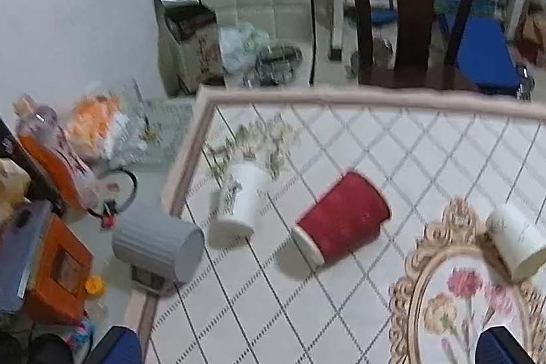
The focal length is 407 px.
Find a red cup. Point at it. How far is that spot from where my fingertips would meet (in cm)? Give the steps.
Where the fingertips would meet: pixel (305, 314), depth ≈ 13.1 cm
Red cup: pixel (342, 219), depth ≈ 48.9 cm
Ahead = object depth − fingertip depth = 48.9 − 13.1 = 35.8 cm
Right of the fingertips ≈ 4.3 cm
Down from the fingertips ≈ -2.2 cm
Distance = √(ahead² + right² + down²) = √(35.8² + 4.3² + (-2.2)²) = 36.1 cm
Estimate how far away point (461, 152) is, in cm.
62.5
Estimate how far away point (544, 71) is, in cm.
190.7
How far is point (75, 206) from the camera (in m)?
0.578
